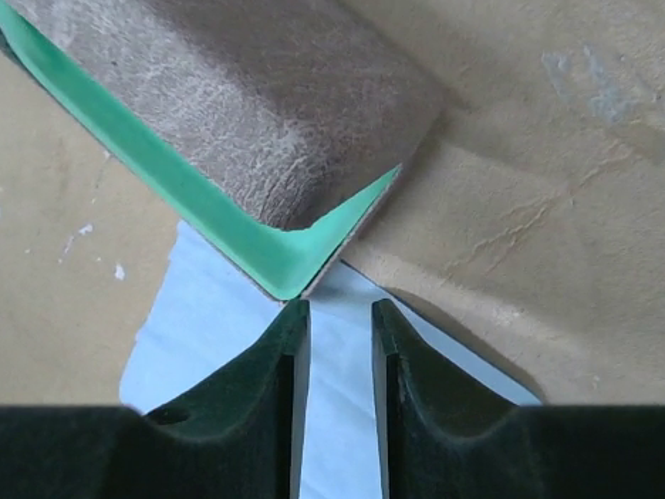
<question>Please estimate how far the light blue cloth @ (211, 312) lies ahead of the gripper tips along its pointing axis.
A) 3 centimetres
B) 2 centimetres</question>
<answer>A) 3 centimetres</answer>
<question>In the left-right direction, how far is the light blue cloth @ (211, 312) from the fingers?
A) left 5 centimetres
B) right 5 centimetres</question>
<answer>A) left 5 centimetres</answer>
